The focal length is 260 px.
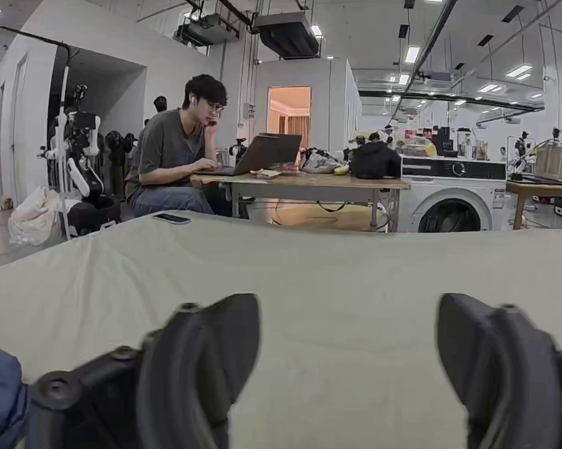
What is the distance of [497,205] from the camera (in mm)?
1020

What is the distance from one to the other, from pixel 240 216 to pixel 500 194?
145.4cm

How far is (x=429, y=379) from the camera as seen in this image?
286 mm

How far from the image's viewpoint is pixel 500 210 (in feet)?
3.35

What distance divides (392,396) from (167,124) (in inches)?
58.04

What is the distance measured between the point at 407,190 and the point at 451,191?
0.23 m

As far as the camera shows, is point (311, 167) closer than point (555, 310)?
No

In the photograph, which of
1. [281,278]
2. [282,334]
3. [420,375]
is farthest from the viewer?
[281,278]

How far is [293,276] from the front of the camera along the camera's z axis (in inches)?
24.65

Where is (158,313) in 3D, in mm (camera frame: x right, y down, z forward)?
(-243, 175, 467)

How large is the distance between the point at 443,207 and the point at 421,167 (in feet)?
0.86

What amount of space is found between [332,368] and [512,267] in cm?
56.8

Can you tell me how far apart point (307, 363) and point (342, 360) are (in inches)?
2.02

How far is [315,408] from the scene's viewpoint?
0.917ft

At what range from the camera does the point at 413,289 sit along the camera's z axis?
20.33 inches

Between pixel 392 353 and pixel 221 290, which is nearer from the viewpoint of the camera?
pixel 392 353

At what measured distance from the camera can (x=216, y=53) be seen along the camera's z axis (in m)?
5.33

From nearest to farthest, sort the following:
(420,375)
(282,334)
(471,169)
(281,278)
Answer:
(420,375), (282,334), (281,278), (471,169)

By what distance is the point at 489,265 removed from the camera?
553 millimetres

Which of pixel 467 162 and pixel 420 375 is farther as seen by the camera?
pixel 467 162

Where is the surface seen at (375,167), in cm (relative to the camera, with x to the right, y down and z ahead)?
(44.1, -26.2, 114.2)

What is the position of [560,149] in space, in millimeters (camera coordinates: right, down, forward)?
(1482, -344, 786)

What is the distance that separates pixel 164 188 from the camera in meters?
1.30
